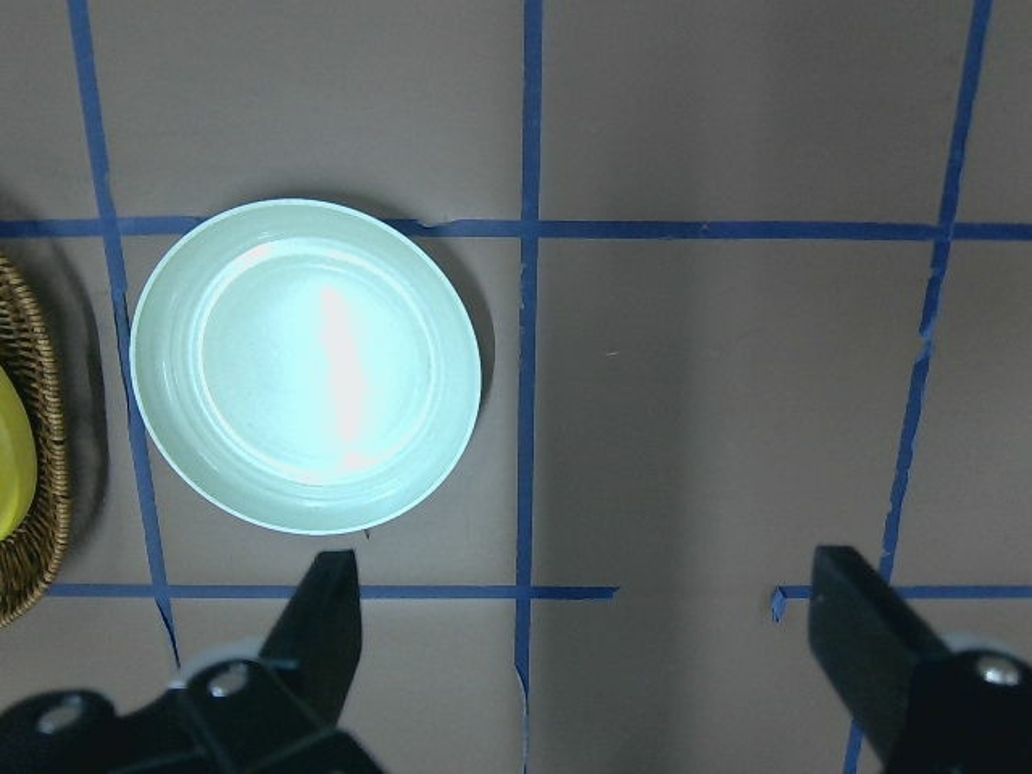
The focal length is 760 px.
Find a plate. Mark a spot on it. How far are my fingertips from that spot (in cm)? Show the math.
Where the fingertips would meet: at (583, 567), depth ≈ 15.9 cm
Plate: at (305, 363), depth ≈ 44.7 cm
Forward = object depth - fingertip depth = 44.7 - 15.9 = 28.8 cm
Right of the fingertips ≈ -14.4 cm
Down from the fingertips ≈ -5.1 cm
Total distance = √(forward² + right² + down²) = √(28.8² + (-14.4)² + (-5.1)²) = 32.6 cm
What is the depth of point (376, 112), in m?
0.412
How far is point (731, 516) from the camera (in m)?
0.486
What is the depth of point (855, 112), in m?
0.415
